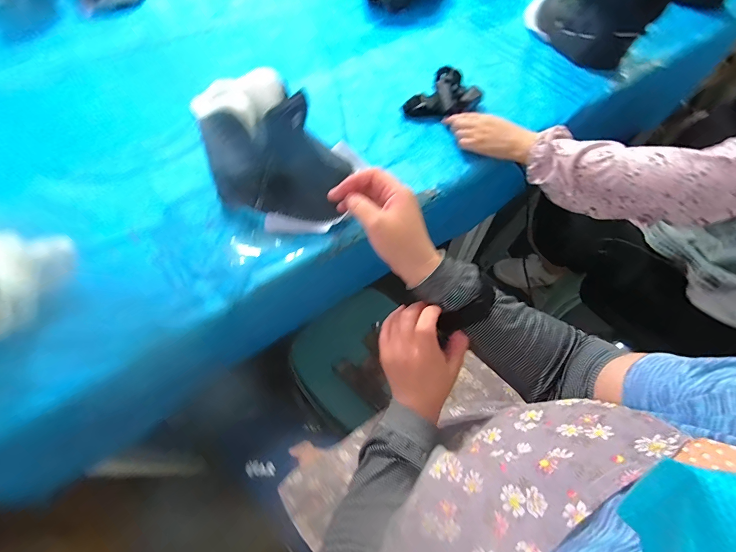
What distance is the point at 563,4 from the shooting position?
0.827 metres

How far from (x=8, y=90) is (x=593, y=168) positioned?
1164 millimetres

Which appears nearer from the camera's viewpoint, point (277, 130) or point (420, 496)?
point (420, 496)

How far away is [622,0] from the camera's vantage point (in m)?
0.705

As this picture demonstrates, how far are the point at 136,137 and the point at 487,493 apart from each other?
2.569 feet

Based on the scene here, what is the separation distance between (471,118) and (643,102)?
0.826 metres

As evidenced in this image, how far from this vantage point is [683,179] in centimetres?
47.8

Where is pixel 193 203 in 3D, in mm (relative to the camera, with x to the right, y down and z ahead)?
(-288, -120, 578)

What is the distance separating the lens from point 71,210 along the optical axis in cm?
55.4

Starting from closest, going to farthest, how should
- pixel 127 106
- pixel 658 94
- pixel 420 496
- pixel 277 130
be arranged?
1. pixel 420 496
2. pixel 277 130
3. pixel 127 106
4. pixel 658 94

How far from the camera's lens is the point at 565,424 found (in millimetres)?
286

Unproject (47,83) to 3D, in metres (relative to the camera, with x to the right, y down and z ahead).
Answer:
(-0.700, -0.421, 0.766)

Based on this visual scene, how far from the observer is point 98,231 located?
0.541m

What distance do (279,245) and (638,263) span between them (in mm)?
749

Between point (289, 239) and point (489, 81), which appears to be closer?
point (289, 239)

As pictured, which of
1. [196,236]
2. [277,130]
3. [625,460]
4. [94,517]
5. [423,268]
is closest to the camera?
[625,460]

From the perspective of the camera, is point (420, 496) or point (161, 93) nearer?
point (420, 496)

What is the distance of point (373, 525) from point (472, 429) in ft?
0.491

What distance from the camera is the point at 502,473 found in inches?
10.45

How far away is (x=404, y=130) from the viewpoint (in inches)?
26.76

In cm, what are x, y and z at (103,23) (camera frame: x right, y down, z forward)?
(-63.9, -61.2, 84.7)

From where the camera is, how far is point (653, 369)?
29.1 cm

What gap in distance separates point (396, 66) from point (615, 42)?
0.484 m
